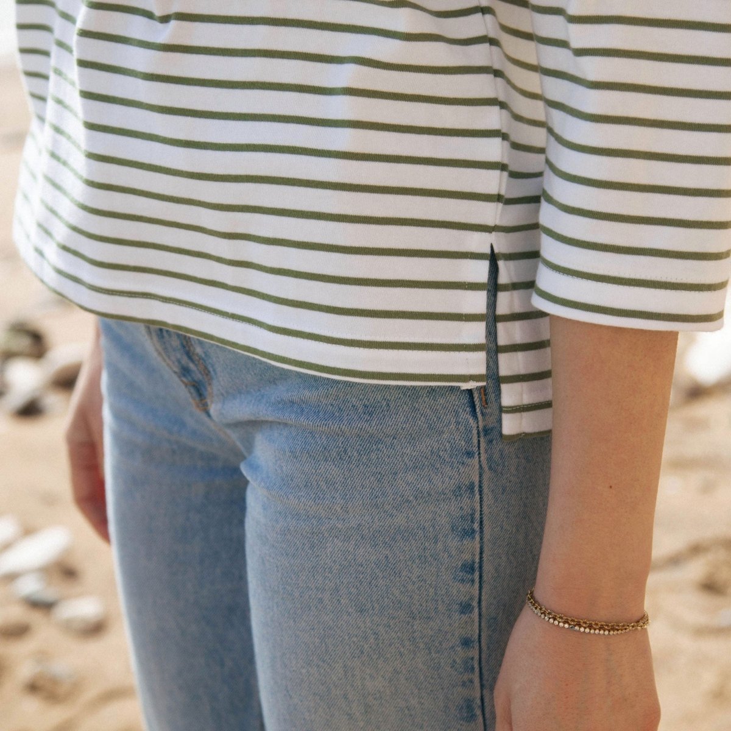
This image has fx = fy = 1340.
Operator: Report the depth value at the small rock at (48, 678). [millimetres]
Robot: 1358 mm.
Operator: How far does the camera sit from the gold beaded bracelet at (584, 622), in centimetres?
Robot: 63.3 cm.
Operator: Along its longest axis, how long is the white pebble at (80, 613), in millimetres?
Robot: 58 mm.
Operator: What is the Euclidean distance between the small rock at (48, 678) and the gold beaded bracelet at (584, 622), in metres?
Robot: 0.862 m.
